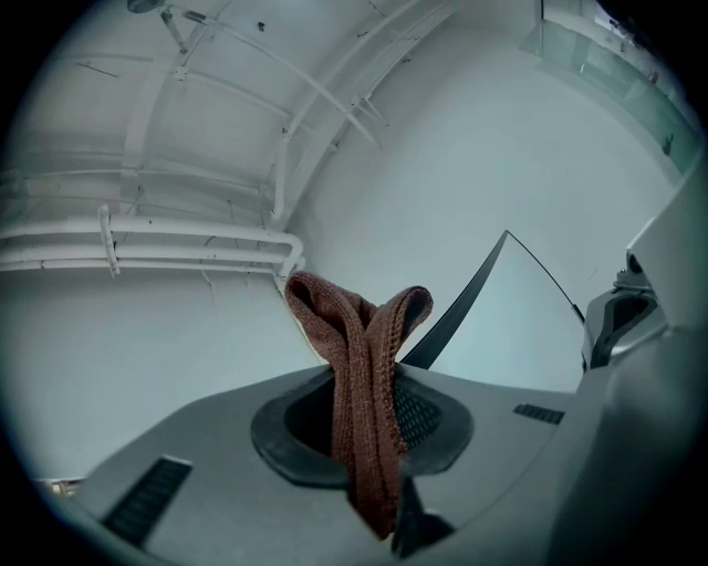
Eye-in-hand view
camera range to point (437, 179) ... 41.9 in
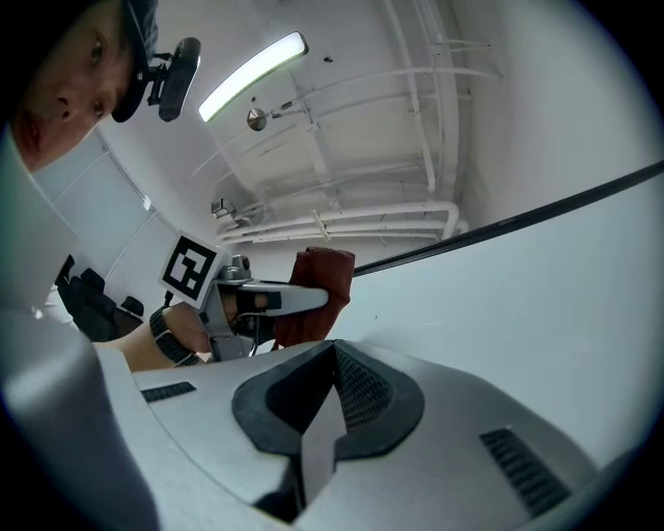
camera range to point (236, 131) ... 64.5 in
